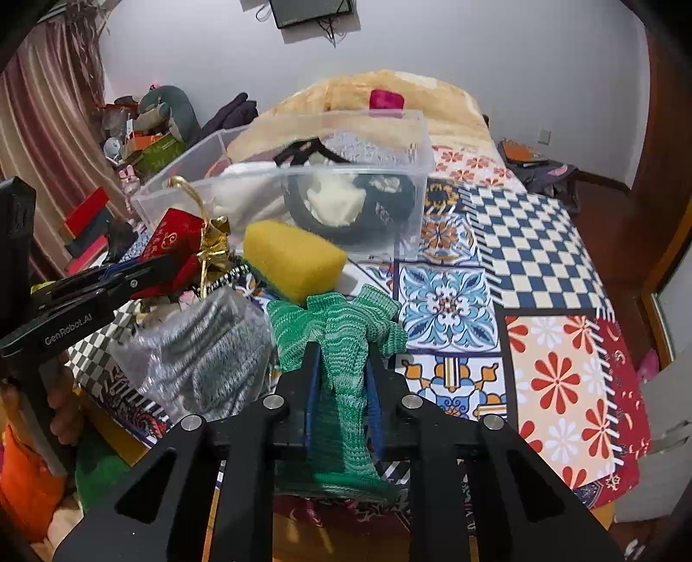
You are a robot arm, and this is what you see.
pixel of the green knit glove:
column 342, row 342
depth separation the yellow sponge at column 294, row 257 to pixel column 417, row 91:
15 inches
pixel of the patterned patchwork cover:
column 519, row 242
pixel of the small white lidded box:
can't see any small white lidded box
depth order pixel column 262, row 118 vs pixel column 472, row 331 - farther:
pixel column 262, row 118
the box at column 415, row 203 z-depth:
6 inches
